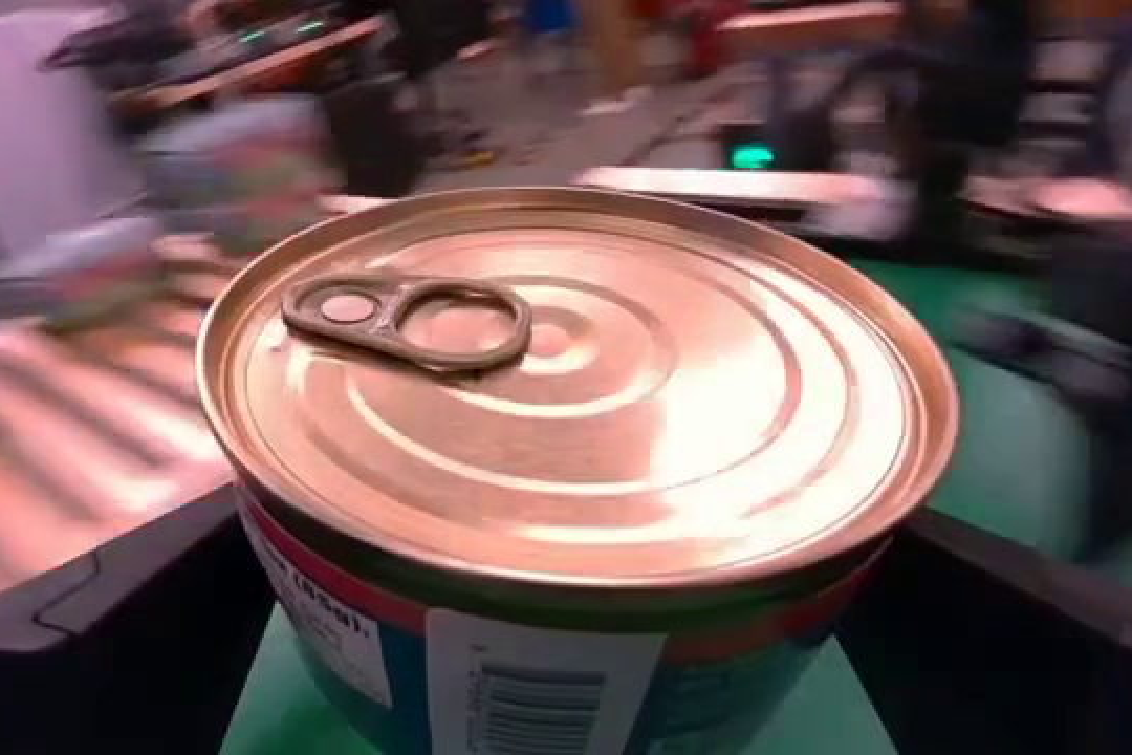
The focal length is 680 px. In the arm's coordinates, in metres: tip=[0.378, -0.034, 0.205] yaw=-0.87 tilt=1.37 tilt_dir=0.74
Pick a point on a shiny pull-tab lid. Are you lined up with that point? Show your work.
Shiny pull-tab lid: at (349, 307)
Spot straight below the gripper: (550, 502)
Error right in the picture ≈ -0.021 m
Error up in the picture ≈ -0.002 m
Picture right, in the arm's axes = (cos(yaw), sin(yaw)) = (cos(-0.87), sin(-0.87)) = (0.645, -0.764)
Picture up, in the arm's axes = (-sin(yaw), cos(yaw)) = (0.764, 0.645)
Move = error right * picture right + error up * picture up = -0.021 * (0.645, -0.764) + (-0.002) * (0.764, 0.645) = (-0.015, 0.015) m
Goal = tip + move = (0.378, -0.034) + (-0.015, 0.015) = (0.363, -0.019) m
Distance to move = sqrt((-0.015)^2 + 0.015^2) = 0.021 m
Lined up (within 0.02 m)? 0.021 >= 0.02, so no
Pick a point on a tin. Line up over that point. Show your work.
Tin: at (581, 412)
Spot straight below the gripper: (550, 502)
Error right in the picture ≈ 0.007 m
Error up in the picture ≈ -0.016 m, ignoring height (the point only appears above the landing spot because of the viewpoint)
Picture right, in the arm's axes = (cos(yaw), sin(yaw)) = (cos(-0.87), sin(-0.87)) = (0.645, -0.764)
Picture up, in the arm's axes = (-sin(yaw), cos(yaw)) = (0.764, 0.645)
Move = error right * picture right + error up * picture up = 0.007 * (0.645, -0.764) + (-0.016) * (0.764, 0.645) = (-0.008, -0.016) m
Goal = tip + move = (0.378, -0.034) + (-0.008, -0.016) = (0.370, -0.050) m
Distance to move = sqrt((-0.008)^2 + (-0.016)^2) = 0.018 m
Lined up before the move (within 0.02 m)? 0.018 < 0.02, so yes
